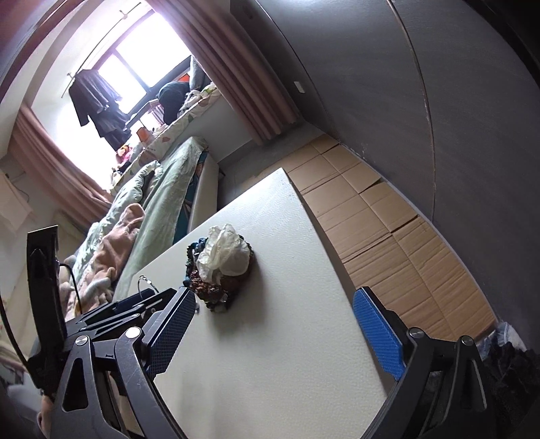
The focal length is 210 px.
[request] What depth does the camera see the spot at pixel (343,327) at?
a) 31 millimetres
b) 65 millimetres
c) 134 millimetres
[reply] c
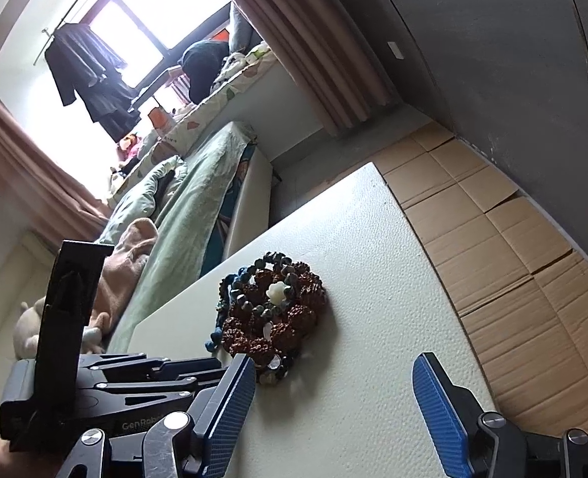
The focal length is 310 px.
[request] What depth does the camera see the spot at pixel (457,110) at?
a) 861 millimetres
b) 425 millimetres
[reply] a
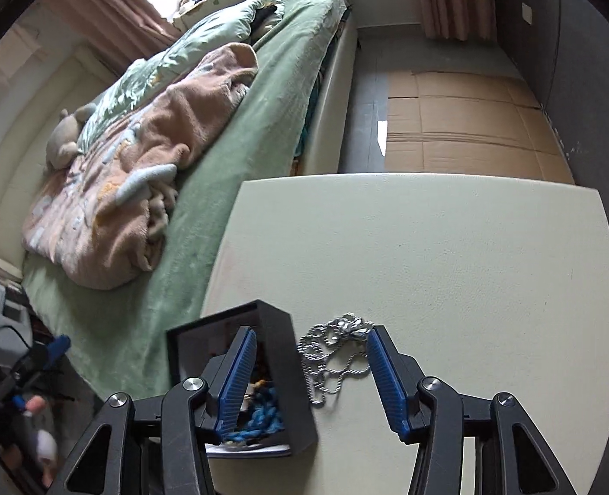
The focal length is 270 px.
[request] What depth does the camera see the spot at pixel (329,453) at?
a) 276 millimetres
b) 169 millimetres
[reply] b
